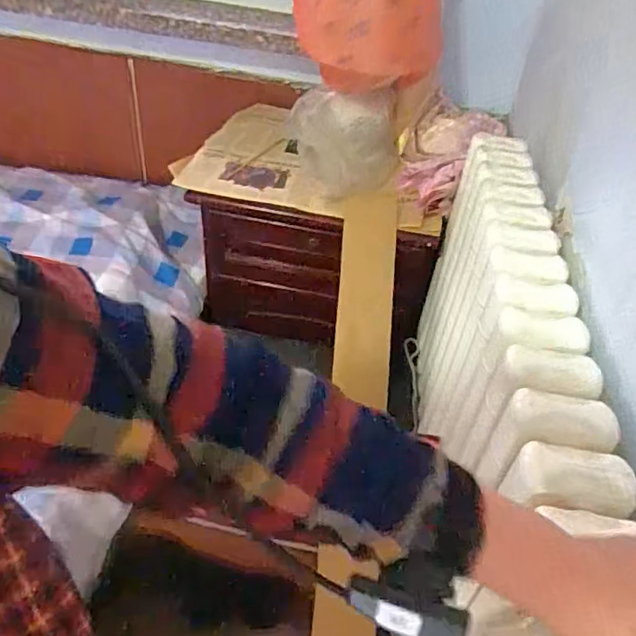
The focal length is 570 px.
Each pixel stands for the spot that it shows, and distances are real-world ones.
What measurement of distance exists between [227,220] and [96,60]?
77.3 cm

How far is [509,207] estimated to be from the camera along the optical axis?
0.785m

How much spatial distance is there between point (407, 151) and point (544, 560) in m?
1.018

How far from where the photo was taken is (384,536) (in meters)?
0.320

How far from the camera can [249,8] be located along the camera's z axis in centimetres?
130.0

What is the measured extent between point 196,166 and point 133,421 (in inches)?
35.78

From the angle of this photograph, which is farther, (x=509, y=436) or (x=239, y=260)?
(x=239, y=260)

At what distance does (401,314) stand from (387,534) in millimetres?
866

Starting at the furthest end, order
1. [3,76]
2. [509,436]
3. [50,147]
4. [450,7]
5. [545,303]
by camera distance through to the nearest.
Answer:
[50,147] → [3,76] → [450,7] → [545,303] → [509,436]

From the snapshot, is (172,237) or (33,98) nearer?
(172,237)

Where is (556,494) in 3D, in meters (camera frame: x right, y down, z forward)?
(0.188, 0.137, 0.443)

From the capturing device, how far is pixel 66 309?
0.238 metres

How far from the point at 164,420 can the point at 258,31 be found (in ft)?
3.809

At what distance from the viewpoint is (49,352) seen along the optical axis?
229mm

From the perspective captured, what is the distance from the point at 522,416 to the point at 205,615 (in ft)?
2.966

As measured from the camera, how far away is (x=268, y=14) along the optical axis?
1282mm

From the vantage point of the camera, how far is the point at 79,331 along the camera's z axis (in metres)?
0.241

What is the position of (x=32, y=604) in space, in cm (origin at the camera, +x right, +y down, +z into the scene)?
(-11.2, 11.2, 23.5)

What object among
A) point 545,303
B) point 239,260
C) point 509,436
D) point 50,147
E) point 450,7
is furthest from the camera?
point 50,147

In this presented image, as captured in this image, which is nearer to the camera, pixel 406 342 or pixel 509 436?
pixel 509 436

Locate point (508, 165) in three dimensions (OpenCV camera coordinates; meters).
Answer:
(0.307, -0.248, 0.888)

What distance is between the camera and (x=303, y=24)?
1160 millimetres

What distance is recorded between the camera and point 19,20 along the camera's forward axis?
122.8cm
